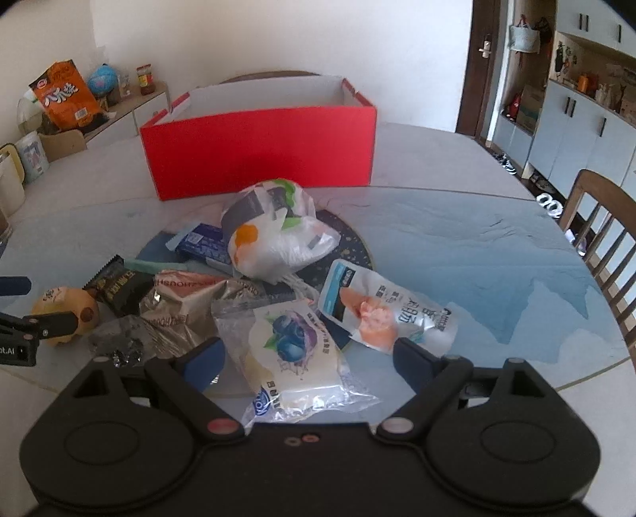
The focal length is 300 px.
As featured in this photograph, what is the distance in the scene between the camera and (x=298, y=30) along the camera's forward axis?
0.846m

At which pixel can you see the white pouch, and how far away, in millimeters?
[378,310], 194 millimeters

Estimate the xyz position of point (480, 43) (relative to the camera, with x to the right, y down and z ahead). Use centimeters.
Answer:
(157.1, -212.7, 179.5)

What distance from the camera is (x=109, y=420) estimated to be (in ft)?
0.162

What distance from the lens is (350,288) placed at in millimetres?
204

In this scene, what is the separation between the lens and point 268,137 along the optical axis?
29.9 centimetres

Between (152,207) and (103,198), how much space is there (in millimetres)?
128

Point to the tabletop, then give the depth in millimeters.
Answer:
[457,255], 274 millimeters

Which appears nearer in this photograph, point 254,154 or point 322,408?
point 322,408

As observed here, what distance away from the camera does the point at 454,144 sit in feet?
1.602

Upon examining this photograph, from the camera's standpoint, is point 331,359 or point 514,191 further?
point 514,191

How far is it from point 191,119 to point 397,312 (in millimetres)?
279

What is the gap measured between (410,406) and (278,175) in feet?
1.044

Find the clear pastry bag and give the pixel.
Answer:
(290, 346)

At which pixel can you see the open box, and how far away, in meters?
(262, 155), 0.316 meters

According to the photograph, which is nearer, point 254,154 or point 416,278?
point 416,278

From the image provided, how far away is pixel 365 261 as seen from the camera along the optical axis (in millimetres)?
268

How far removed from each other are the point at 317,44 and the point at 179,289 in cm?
113.5

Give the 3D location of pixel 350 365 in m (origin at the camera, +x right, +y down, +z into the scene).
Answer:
(0.027, 0.064, 0.198)

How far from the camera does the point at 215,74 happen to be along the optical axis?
0.963 meters

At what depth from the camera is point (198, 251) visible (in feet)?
0.855
